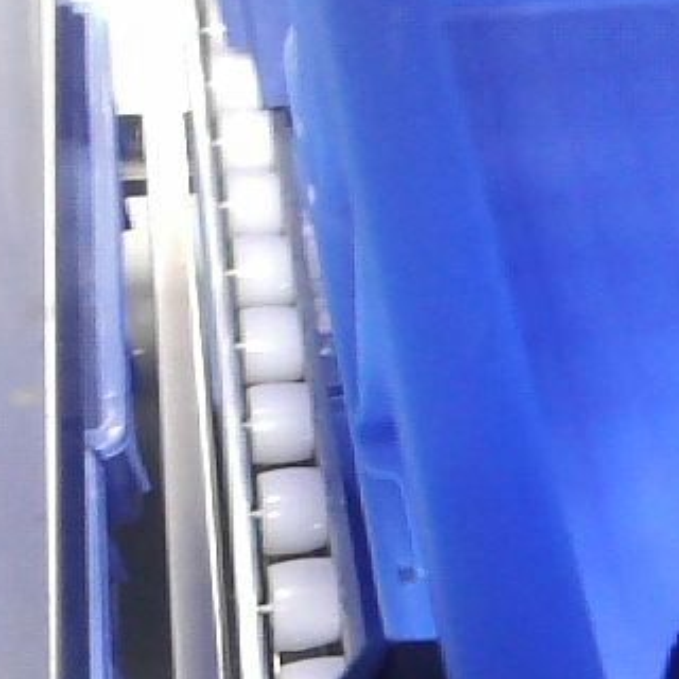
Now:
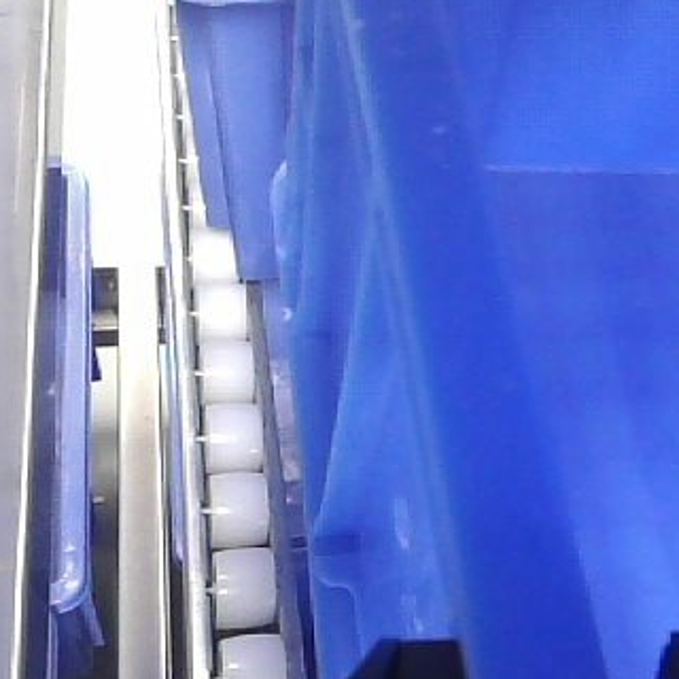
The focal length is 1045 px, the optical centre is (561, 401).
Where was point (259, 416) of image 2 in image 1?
[289, 250]
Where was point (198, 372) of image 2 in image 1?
[224, 204]
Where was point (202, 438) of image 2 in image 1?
[231, 272]
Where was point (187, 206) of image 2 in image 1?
[206, 29]
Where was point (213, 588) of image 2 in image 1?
[249, 423]
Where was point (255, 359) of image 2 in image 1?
[282, 191]
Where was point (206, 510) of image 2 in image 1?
[239, 345]
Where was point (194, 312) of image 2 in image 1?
[217, 142]
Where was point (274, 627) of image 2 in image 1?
[313, 461]
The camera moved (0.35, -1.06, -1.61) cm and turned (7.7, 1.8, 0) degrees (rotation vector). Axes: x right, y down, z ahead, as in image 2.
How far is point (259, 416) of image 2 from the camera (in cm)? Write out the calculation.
Same point in image 1: (289, 250)
Lens distortion: small
Corrected for the turn = (289, 250) rotated by (-7.7, -1.8, 0) degrees = (257, 391)
Parallax in y = 391 - 416 = -25 px
Pixels from centre = 391 - 401 = -10 px
Depth = (focal length * move down - pixels from centre * move ahead) / parallax = (1045 * (-1.06) - (-10) * (-1.61)) / (-25) = (-1107.7 - 16.1) / (-25) = -1123.8 / (-25) = 45.0 cm
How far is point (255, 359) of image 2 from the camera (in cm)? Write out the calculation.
Same point in image 1: (282, 191)
Lens distortion: small
Corrected for the turn = (282, 191) rotated by (-7.7, -1.8, 0) degrees = (252, 333)
Parallax in y = 333 - 359 = -26 px
Pixels from centre = 333 - 401 = -68 px
Depth = (focal length * move down - pixels from centre * move ahead) / parallax = (1045 * (-1.06) - (-68) * (-1.61)) / (-26) = (-1107.7 - 109.48) / (-26) = -1217.18 / (-26) = 46.8 cm
